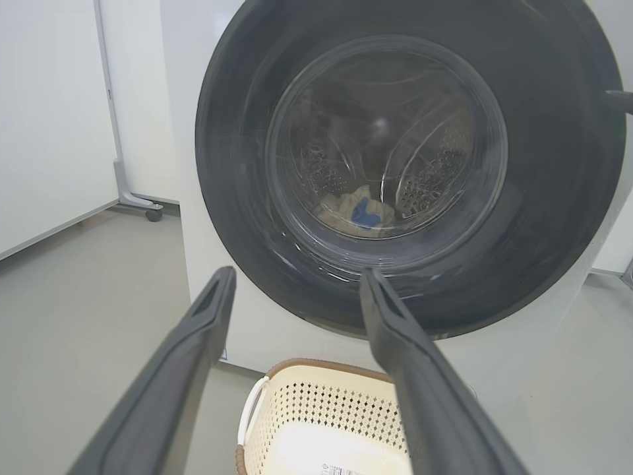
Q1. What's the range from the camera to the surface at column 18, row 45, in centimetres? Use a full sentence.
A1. Along the camera's viewing axis, the surface at column 18, row 45 is 81.1 centimetres out.

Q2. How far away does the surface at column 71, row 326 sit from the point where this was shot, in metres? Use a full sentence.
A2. The surface at column 71, row 326 is at a depth of 0.763 metres.

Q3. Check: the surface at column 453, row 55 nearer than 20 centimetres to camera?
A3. No.

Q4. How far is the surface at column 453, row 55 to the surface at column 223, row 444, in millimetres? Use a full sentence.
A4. The actual distance between the surface at column 453, row 55 and the surface at column 223, row 444 is close to 678 millimetres.

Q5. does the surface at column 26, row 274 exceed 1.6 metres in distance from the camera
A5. No.

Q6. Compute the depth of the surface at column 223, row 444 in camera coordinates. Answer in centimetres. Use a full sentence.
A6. The range from the camera to the surface at column 223, row 444 is 55.9 centimetres.

